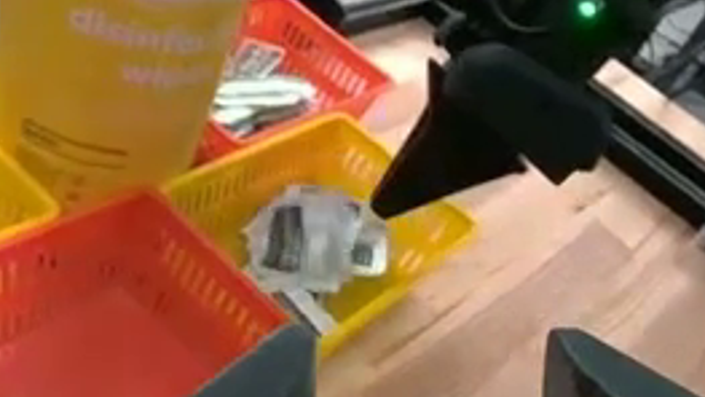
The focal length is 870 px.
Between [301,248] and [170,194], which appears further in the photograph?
[301,248]

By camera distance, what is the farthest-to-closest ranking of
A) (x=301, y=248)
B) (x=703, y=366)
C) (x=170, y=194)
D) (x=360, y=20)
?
(x=360, y=20), (x=703, y=366), (x=301, y=248), (x=170, y=194)

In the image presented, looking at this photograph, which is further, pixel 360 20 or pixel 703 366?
pixel 360 20

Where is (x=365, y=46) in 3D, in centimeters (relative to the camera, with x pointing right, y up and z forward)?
(1.1, 12.3, 71.2)

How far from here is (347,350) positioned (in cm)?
46.2

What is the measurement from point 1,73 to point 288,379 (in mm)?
334

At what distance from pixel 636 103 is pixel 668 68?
6.398 feet

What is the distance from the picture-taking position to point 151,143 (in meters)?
0.393

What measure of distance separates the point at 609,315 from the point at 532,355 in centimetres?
8.8

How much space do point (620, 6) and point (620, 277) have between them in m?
0.287

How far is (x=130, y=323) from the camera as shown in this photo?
0.415 metres

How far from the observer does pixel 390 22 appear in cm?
75.6

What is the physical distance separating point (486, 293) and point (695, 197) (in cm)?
26.1

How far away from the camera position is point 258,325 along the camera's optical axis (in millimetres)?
388

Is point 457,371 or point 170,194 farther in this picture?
point 457,371

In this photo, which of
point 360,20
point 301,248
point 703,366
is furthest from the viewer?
point 360,20

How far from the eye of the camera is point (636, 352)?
0.554 m

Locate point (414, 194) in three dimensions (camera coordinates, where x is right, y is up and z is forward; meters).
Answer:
(0.029, 0.002, 0.417)

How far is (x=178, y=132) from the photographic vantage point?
1.314 ft

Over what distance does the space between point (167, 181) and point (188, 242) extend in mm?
38

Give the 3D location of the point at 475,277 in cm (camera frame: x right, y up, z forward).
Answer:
(7.8, -5.0, 54.9)

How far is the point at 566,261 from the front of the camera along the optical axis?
0.603 m

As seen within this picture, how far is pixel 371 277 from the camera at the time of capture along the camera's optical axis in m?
0.489
